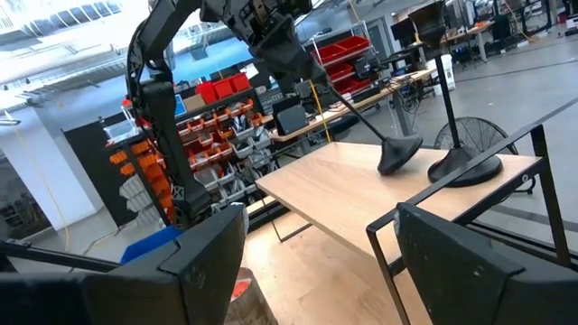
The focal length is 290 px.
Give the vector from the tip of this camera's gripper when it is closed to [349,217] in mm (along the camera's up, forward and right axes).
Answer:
(-39, 206, 53)

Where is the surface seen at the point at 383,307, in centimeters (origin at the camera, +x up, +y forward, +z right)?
(-18.4, 37.0, 11.9)

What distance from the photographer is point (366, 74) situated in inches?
192.64

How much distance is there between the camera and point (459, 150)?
29.8cm

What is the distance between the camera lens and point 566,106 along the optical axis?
2.68 m

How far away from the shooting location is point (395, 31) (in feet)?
17.00

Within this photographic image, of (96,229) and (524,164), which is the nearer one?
(524,164)

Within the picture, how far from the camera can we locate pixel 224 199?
2.31m

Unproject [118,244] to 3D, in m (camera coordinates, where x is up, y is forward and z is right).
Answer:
(-1.072, 3.846, -2.291)

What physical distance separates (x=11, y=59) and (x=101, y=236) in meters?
2.59

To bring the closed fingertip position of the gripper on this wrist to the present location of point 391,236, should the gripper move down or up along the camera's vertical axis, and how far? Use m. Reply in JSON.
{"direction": "down", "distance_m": 0.046}

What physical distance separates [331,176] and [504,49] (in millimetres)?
6675

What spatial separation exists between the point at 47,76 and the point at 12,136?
3.493 ft

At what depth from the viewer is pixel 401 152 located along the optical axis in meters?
0.35

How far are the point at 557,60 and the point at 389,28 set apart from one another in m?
2.48

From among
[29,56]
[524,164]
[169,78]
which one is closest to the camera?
[524,164]

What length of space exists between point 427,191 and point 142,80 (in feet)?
1.85

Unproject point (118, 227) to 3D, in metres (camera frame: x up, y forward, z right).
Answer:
(-0.961, 4.323, -2.574)

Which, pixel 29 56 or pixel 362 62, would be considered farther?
pixel 362 62

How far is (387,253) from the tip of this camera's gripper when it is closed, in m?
0.15

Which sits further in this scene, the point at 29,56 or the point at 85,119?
the point at 85,119

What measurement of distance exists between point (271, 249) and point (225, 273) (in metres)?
0.55

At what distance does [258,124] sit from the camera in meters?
2.37

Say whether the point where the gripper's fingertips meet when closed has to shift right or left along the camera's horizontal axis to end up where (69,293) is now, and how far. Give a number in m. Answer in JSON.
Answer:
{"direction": "left", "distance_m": 0.037}

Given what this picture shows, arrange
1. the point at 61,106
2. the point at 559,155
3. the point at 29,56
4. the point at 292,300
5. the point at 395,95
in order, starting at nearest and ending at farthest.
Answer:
1. the point at 292,300
2. the point at 559,155
3. the point at 395,95
4. the point at 29,56
5. the point at 61,106

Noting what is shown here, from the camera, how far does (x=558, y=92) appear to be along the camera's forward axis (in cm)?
306.9

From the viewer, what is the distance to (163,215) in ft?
8.59
